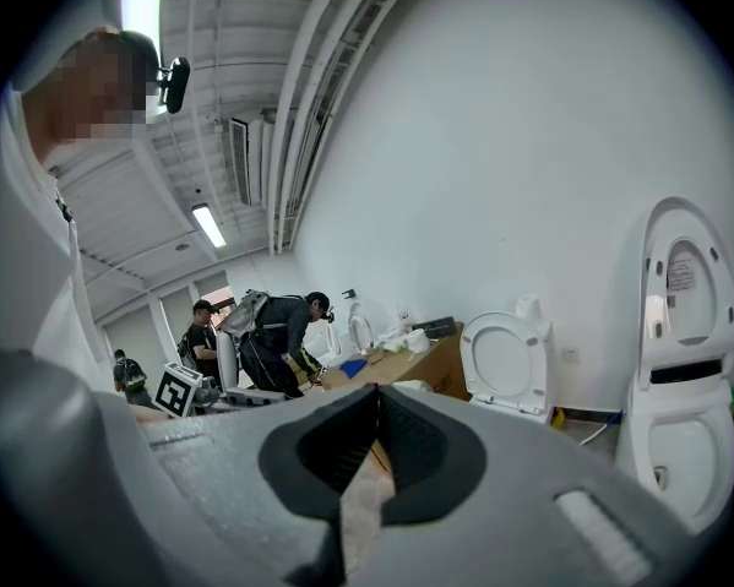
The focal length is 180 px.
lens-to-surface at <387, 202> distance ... 1263 mm.
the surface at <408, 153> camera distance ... 959 mm.
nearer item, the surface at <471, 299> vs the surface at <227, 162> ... The surface at <471, 299>.
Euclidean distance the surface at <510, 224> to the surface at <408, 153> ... 733 mm.
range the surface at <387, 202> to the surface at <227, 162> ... 1883 mm.
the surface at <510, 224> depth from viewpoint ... 672 mm.
